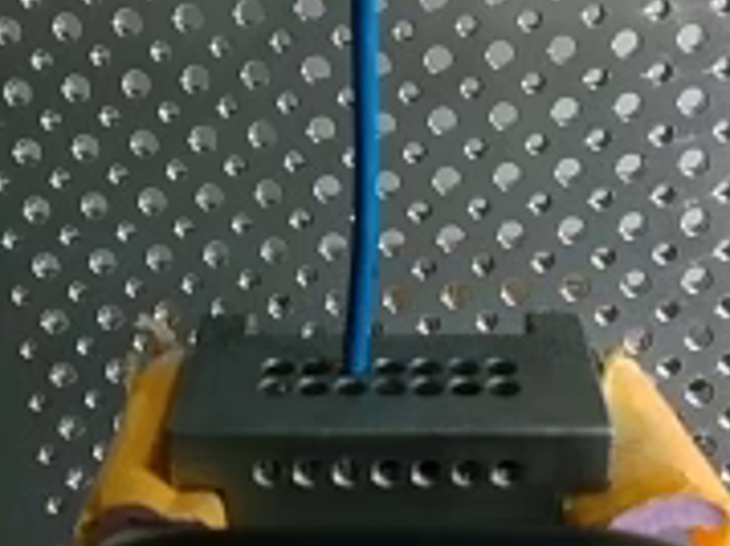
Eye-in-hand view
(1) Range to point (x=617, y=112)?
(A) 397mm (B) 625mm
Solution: A
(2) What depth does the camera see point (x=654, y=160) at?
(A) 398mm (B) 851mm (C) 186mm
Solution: A
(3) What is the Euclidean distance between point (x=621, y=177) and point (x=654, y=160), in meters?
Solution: 0.012m
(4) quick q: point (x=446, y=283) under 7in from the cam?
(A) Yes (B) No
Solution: B
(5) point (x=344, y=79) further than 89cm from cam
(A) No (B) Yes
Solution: A
